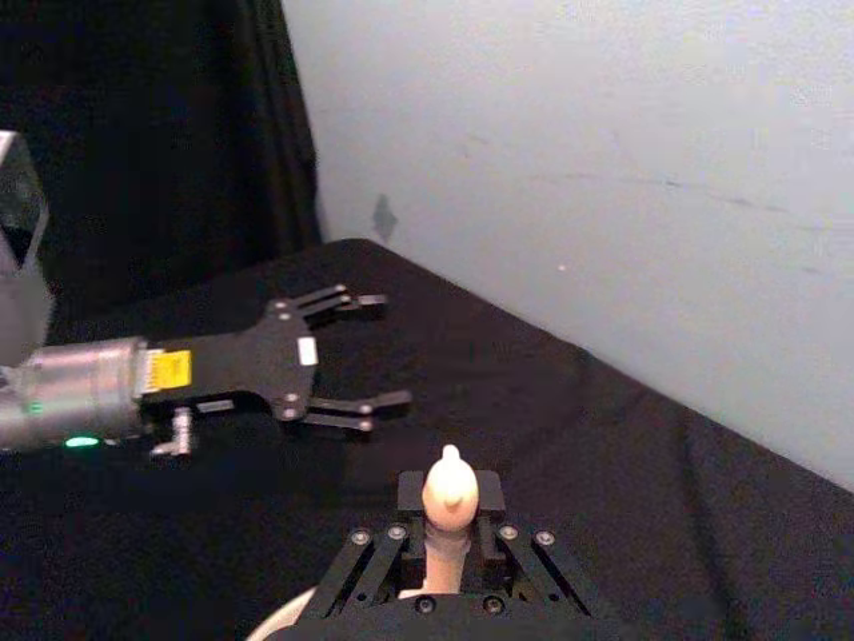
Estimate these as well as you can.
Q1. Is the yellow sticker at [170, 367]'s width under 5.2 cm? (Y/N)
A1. Y

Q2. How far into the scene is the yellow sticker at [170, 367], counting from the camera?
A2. ~29.8 cm

